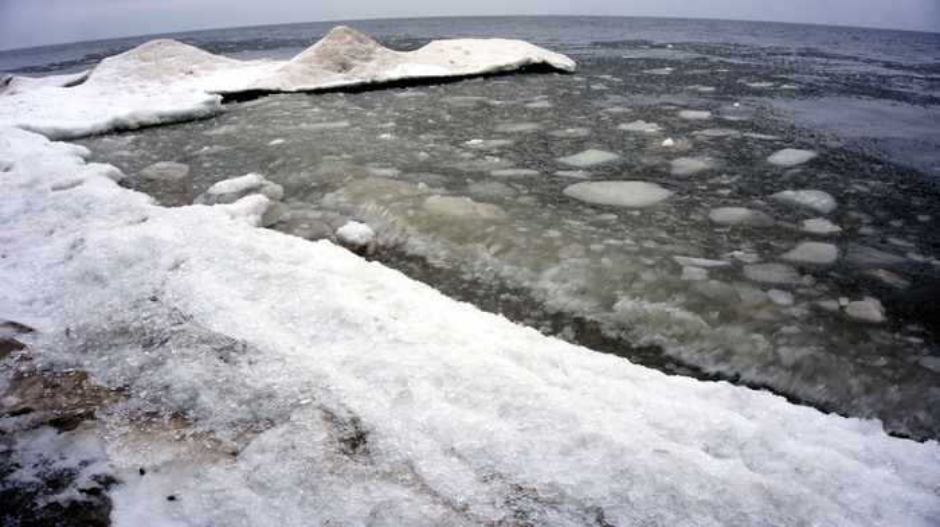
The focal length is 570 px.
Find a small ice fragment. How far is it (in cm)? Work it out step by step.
Location: (619, 192)
Edge pixels: (564, 191), (672, 194)
Span in the image = √((672 − 564)² + (194 − 191)²) = 108 px
Actual span ≈ 70.0 cm
Depth = focal length × actual span / span in the image = 570 × 70.0 / 108 = 369.4 cm
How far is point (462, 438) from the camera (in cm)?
188.9
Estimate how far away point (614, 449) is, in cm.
185.9
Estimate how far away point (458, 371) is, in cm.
215.1
